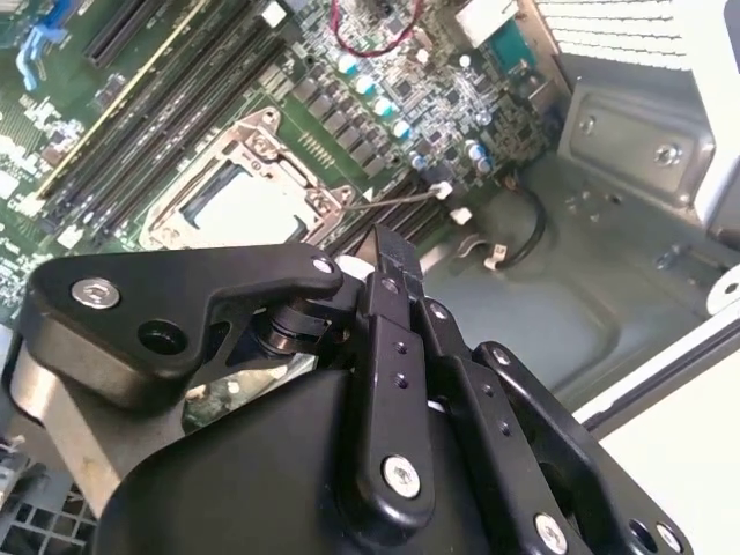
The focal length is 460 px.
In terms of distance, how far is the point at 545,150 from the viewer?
261mm

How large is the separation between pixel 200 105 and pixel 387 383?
18.5cm

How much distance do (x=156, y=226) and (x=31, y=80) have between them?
8.0 cm

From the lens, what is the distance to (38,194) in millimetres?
208

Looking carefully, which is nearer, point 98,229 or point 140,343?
point 140,343

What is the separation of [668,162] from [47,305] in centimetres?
16.9

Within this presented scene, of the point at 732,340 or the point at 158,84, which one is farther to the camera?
the point at 158,84

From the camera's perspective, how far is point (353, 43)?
214 millimetres

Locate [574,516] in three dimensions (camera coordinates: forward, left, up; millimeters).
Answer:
(91, -41, -48)

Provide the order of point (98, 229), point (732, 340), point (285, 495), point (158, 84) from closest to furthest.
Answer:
point (285, 495) → point (732, 340) → point (158, 84) → point (98, 229)

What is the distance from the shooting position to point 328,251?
266 mm

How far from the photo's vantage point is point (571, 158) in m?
0.200

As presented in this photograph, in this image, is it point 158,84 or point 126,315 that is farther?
point 158,84

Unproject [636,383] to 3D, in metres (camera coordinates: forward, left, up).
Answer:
(0.147, -0.086, -0.034)

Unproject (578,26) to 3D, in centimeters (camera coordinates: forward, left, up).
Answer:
(17.2, -7.9, 9.5)

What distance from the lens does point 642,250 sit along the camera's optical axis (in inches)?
6.99

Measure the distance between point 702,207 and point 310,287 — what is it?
118mm

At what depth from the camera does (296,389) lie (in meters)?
0.080

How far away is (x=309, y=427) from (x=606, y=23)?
0.544ft

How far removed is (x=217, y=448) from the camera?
62 mm

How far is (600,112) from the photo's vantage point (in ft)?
0.591

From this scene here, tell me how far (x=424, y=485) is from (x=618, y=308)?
0.141 meters

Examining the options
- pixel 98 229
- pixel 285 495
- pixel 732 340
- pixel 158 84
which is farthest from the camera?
pixel 98 229
